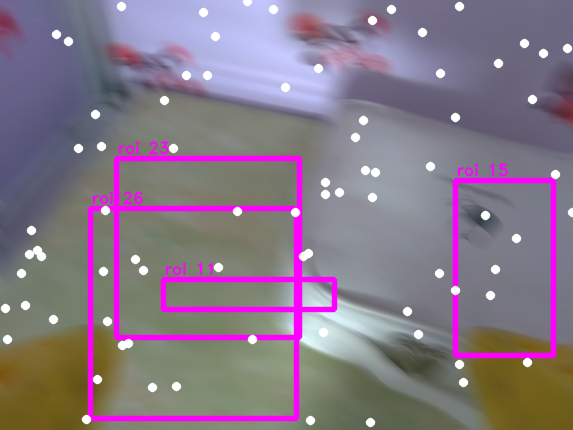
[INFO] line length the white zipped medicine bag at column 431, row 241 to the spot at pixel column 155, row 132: 327 millimetres
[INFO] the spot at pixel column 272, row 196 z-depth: 371 millimetres
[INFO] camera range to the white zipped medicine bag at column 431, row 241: 242 millimetres
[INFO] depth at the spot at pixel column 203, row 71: 464 millimetres
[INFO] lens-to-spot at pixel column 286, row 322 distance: 269 millimetres
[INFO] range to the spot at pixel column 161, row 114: 435 millimetres
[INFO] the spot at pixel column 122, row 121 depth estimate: 439 millimetres
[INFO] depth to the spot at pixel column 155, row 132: 413 millimetres
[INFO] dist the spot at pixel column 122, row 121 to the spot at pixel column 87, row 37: 108 millimetres
